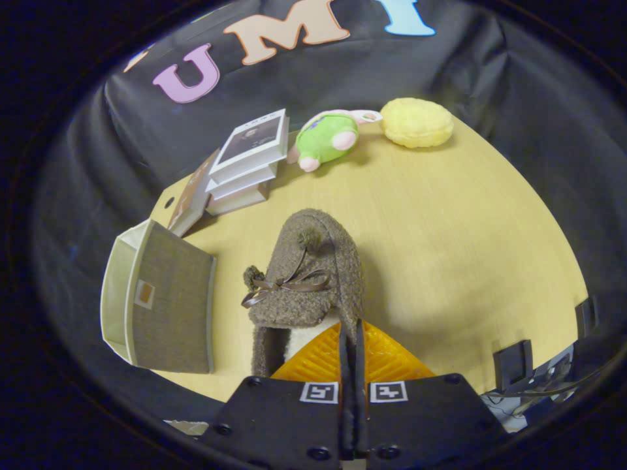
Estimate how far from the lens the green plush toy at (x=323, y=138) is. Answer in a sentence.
The green plush toy at (x=323, y=138) lies at roughly 0.379 metres from the camera.
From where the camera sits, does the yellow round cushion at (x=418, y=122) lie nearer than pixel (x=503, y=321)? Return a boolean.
False
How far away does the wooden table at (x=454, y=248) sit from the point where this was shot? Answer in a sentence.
The wooden table at (x=454, y=248) has a depth from the camera of 0.255 metres.
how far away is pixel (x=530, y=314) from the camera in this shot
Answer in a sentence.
The estimated depth of pixel (x=530, y=314) from the camera is 0.157 metres.
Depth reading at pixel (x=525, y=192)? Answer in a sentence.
The z-distance from the camera to pixel (x=525, y=192) is 0.241 metres.
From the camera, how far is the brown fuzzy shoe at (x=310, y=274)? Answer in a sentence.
The picture puts the brown fuzzy shoe at (x=310, y=274) at a depth of 0.157 metres.
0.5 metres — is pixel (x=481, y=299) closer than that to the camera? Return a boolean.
True
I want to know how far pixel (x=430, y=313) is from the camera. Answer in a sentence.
The camera depth at pixel (x=430, y=313) is 0.225 metres.
